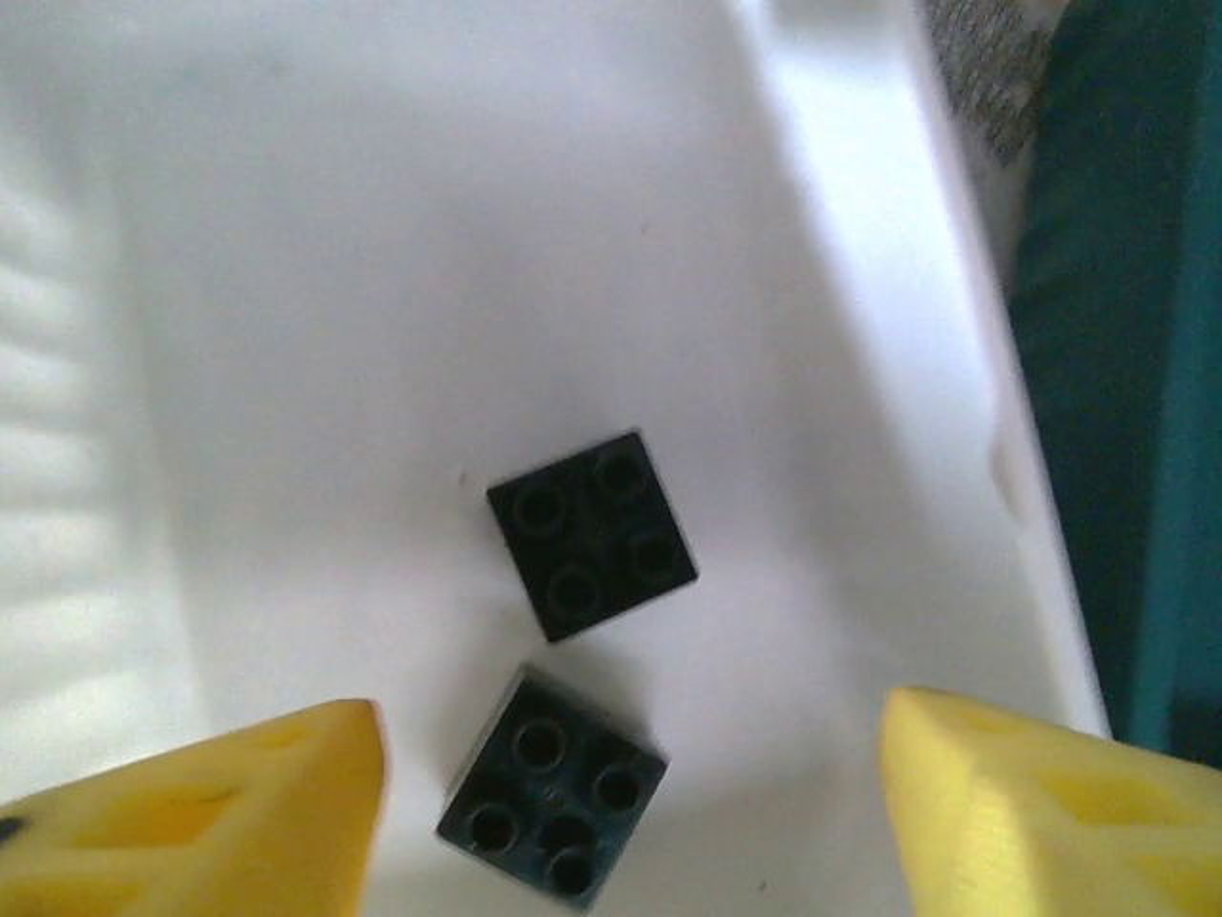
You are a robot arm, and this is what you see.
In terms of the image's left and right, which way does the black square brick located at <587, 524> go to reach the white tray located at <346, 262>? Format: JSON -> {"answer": "left"}
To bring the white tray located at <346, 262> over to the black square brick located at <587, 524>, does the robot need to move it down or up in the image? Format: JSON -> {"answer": "down"}
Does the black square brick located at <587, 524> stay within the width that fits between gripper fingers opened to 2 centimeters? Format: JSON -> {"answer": false}
